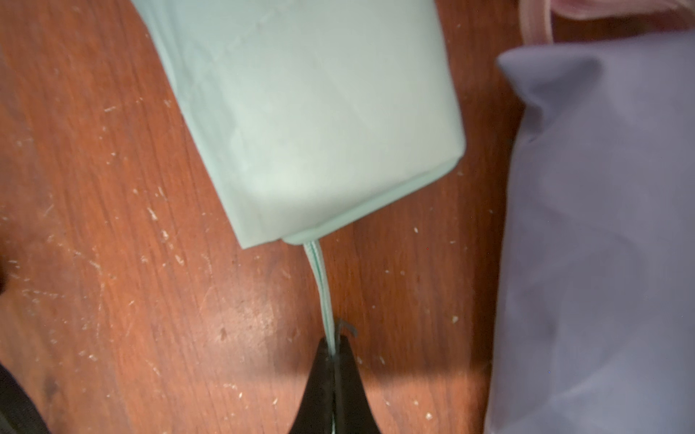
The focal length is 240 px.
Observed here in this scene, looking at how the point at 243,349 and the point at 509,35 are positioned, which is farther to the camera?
the point at 243,349

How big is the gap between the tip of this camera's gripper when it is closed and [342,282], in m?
0.027

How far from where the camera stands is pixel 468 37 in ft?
0.256

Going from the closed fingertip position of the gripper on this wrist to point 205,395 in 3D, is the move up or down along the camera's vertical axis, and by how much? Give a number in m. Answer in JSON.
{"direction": "down", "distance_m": 0.022}

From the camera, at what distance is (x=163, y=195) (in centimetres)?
9.0

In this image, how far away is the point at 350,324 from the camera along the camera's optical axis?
9.5cm

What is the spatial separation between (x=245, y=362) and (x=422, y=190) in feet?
0.311

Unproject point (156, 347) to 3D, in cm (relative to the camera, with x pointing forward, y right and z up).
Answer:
(10.1, -7.5, -5.2)

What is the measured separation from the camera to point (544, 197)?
0.062 meters

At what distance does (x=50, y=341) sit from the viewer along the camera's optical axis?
10.3 cm

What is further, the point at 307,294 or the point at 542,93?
the point at 307,294

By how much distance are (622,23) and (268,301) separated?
0.144 m

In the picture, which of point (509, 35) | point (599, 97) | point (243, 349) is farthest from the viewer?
point (243, 349)

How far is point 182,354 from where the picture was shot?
3.98 inches

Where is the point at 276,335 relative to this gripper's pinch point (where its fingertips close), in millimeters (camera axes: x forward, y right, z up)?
(2, -25, 6)

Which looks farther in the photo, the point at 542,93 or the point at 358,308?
the point at 358,308

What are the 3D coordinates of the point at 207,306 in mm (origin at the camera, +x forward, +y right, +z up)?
(97, -52, -34)

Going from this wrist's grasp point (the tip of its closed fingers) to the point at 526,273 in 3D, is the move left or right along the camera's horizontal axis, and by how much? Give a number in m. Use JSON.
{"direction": "right", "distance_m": 0.051}

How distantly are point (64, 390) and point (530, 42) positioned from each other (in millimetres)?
217

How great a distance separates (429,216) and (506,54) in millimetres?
47

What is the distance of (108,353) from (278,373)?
73 millimetres

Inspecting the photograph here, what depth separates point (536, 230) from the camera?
6.4cm

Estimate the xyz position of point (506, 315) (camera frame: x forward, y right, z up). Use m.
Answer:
(0.073, 0.051, -0.028)

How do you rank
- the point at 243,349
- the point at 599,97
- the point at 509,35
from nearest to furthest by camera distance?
the point at 599,97 < the point at 509,35 < the point at 243,349

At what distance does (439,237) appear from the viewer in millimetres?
89

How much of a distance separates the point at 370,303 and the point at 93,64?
126 millimetres

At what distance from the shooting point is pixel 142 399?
0.106 metres
